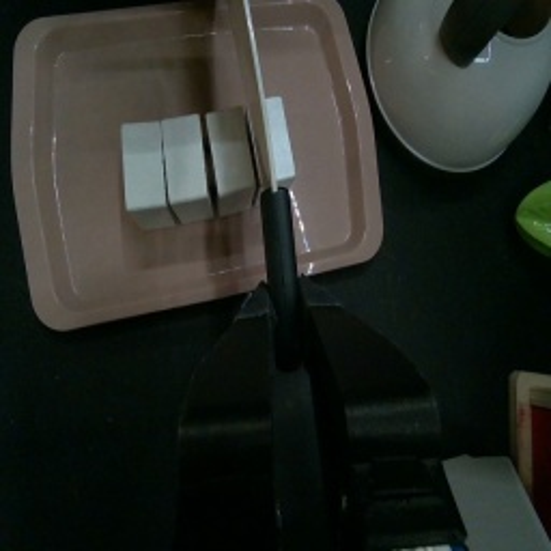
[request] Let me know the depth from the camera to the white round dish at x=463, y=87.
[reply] 196 mm
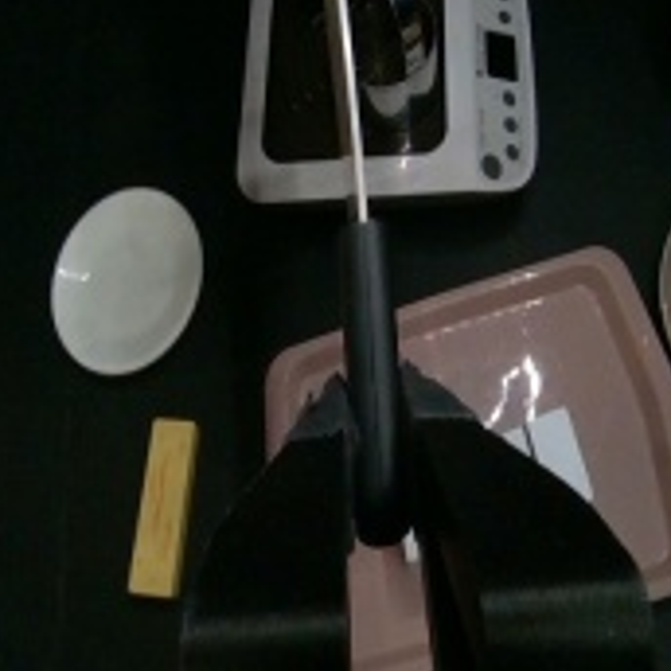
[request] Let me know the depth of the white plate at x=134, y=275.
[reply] 428 mm
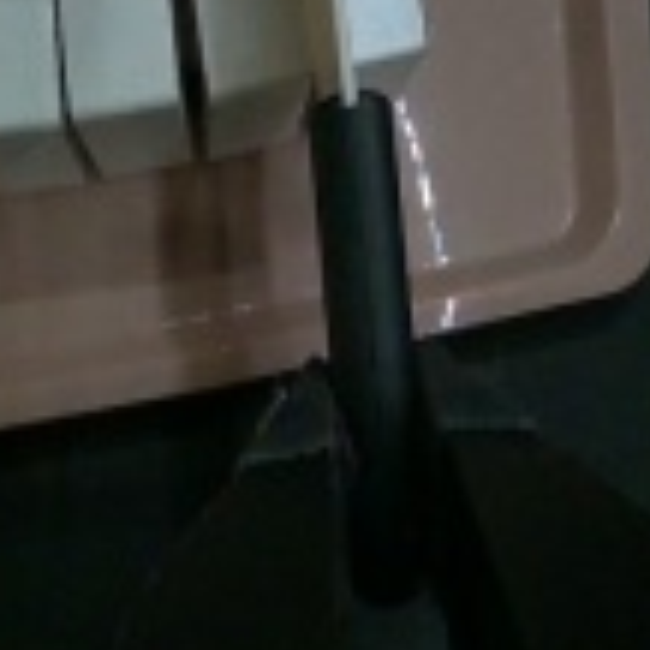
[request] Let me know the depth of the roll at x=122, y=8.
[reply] 162 mm
